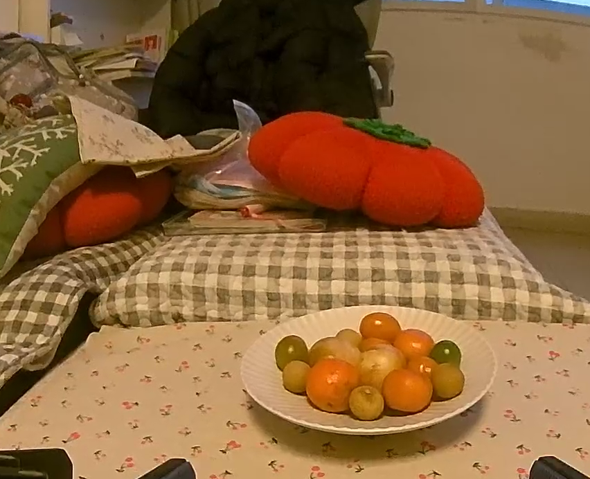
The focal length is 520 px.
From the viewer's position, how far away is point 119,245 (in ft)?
2.51

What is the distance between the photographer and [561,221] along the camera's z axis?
2.25m

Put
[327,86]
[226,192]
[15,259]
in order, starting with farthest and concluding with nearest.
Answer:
[327,86]
[226,192]
[15,259]

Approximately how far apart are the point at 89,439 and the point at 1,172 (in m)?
0.44

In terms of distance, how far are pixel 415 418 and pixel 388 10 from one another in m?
2.31

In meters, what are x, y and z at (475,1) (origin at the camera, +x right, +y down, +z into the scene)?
(0.790, -1.161, 2.147)

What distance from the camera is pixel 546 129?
2.19m

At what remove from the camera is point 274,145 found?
0.73m

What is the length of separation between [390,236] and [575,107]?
197.5 cm

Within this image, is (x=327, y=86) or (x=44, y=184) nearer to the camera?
(x=44, y=184)

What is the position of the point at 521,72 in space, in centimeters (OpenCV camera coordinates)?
(100.7, -82.3, 215.6)

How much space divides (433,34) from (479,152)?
60.6 centimetres

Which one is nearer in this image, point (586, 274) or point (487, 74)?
point (586, 274)

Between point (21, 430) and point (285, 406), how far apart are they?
0.848 ft

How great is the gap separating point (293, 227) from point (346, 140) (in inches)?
5.51

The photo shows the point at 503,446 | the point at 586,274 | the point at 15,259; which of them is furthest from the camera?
the point at 586,274

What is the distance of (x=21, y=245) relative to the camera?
620 millimetres

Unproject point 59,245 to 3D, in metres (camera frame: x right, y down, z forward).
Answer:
(-0.363, -0.005, 0.737)

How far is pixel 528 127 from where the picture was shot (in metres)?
2.21

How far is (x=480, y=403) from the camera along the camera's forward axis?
40.1cm

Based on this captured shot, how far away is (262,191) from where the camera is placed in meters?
0.82

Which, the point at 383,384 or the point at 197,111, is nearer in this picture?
the point at 383,384

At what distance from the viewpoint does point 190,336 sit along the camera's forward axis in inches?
22.20
